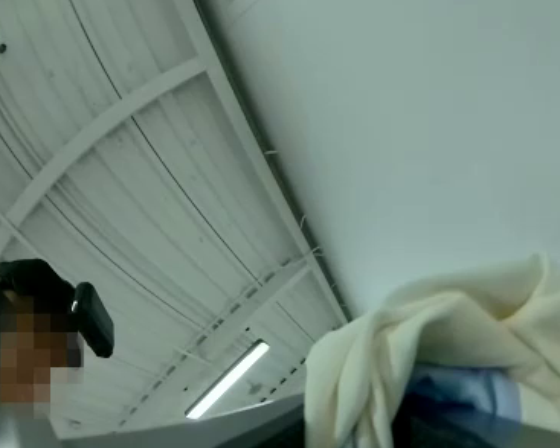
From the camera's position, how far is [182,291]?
1737 millimetres

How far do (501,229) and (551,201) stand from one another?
18.6 centimetres

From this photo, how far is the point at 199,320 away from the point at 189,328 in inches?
3.95

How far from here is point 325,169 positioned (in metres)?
1.203

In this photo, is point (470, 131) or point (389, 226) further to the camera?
point (389, 226)

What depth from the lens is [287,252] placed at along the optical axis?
2.126 meters

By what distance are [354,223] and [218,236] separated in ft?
3.291

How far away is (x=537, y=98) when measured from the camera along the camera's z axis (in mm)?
269

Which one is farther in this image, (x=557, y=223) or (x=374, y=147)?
(x=374, y=147)

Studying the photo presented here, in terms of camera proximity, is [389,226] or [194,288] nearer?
[389,226]

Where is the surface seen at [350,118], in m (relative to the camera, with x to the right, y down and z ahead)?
(0.238, -0.405, 0.832)

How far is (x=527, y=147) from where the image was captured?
0.332 metres

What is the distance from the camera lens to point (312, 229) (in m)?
1.943

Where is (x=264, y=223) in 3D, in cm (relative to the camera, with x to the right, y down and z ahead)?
(-12.2, -0.7, 192.0)

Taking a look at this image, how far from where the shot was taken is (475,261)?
62.3 cm

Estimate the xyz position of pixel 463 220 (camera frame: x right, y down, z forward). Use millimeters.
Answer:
(582, -42, 601)

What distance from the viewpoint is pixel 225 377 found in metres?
1.790

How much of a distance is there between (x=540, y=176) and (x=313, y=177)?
1130 mm

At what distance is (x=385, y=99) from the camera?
65.0 centimetres

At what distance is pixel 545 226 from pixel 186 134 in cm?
172.9

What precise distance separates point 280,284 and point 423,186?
1580 millimetres

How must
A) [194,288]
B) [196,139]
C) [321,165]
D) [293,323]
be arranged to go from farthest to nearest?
1. [293,323]
2. [194,288]
3. [196,139]
4. [321,165]

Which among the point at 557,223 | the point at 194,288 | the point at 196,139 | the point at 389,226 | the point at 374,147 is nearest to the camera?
the point at 557,223
